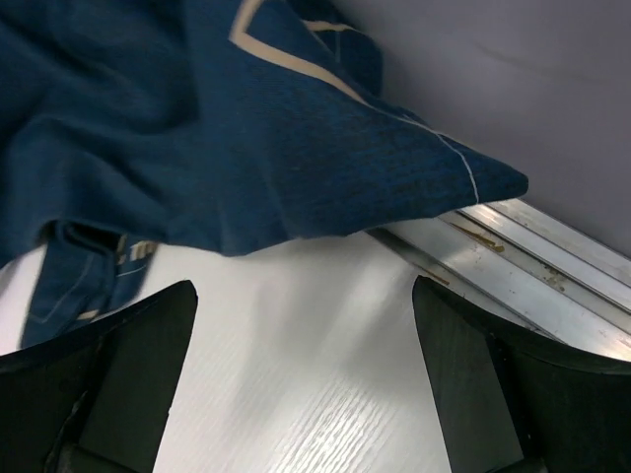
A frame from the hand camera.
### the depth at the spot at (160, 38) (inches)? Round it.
about 7 in

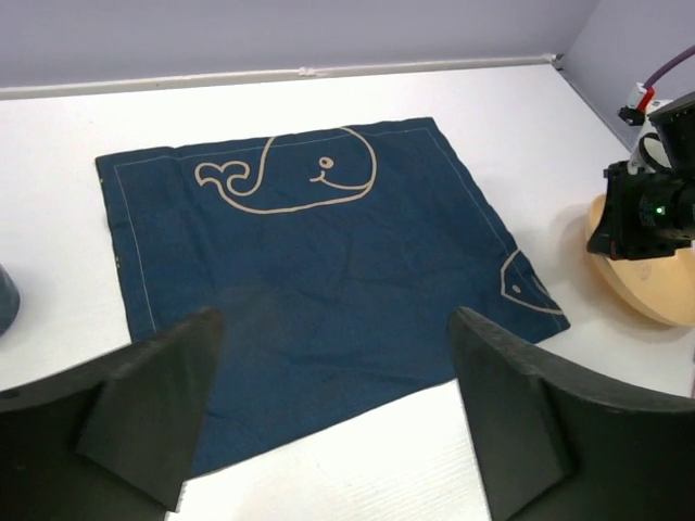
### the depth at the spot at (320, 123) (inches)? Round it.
about 23 in

